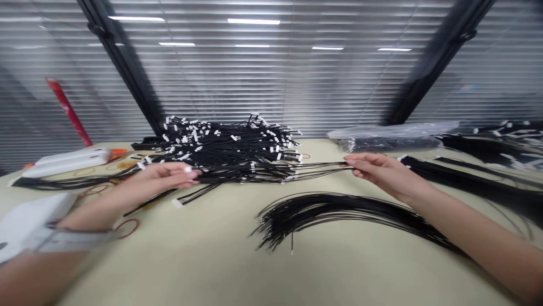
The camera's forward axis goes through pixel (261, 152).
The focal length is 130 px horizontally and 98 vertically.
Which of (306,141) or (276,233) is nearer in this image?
(276,233)

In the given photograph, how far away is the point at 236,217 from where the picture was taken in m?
0.242

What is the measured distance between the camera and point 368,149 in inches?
18.06

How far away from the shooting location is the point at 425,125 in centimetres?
43.2

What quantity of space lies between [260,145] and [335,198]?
27.4 centimetres

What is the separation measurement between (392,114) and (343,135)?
0.315m

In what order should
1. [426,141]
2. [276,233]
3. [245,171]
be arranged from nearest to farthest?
[276,233] → [245,171] → [426,141]

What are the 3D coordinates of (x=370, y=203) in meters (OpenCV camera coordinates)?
(0.221, 0.138, 0.270)

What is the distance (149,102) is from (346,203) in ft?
2.486

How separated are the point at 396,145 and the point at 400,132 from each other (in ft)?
0.217

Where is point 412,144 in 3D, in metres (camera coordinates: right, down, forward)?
(0.508, -0.032, 0.449)

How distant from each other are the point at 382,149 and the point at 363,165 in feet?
1.077

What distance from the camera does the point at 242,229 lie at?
0.726 feet

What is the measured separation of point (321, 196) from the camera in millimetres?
286

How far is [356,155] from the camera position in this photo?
0.864 feet

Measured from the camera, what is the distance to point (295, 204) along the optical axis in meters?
0.269

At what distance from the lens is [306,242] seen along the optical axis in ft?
0.664

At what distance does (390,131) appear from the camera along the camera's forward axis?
1.517 ft

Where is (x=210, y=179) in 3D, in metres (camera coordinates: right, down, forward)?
(-0.129, 0.092, 0.340)

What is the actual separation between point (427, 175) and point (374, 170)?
30.1 cm

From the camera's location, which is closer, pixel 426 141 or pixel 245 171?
pixel 245 171

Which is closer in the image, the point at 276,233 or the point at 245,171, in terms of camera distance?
the point at 276,233

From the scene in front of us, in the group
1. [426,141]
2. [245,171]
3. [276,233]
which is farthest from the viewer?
[426,141]
